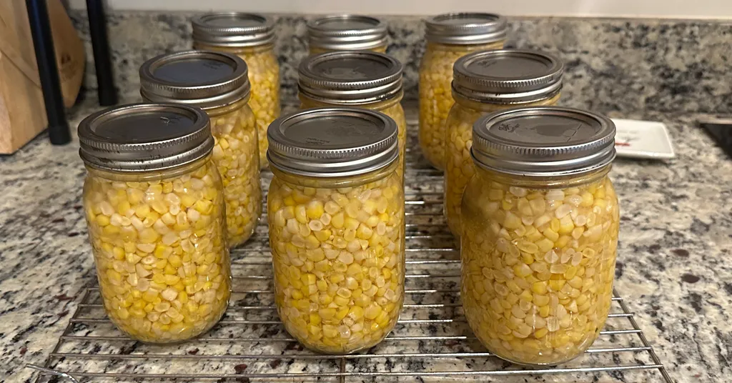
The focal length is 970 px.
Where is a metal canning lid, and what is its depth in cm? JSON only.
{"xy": [543, 141], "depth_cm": 49.7}
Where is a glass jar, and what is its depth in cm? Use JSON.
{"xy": [540, 232], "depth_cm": 49.4}
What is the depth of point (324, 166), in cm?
49.4
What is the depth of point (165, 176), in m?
0.51
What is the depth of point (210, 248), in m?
0.54
